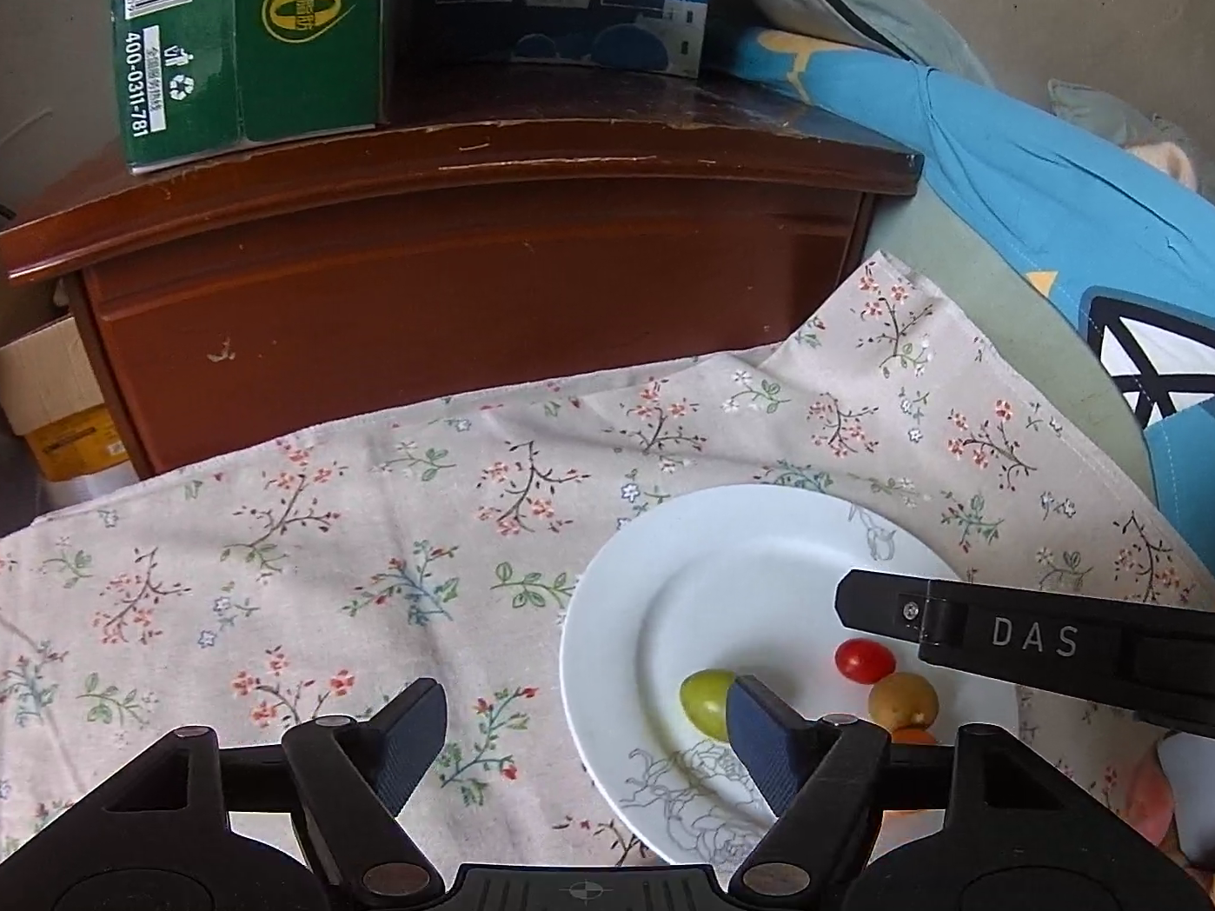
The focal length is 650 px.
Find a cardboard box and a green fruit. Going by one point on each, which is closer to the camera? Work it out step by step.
Cardboard box: at (241, 36), depth ~ 16.6 cm
Green fruit: at (705, 688), depth ~ 22.6 cm
Depths: 16.6 < 22.6
Closer: cardboard box
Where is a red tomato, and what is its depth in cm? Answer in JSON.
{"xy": [864, 661], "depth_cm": 24.7}
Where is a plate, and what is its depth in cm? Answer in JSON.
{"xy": [728, 578], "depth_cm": 29.0}
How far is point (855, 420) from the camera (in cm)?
37.7
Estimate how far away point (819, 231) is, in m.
0.347
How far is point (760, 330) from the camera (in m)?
0.393
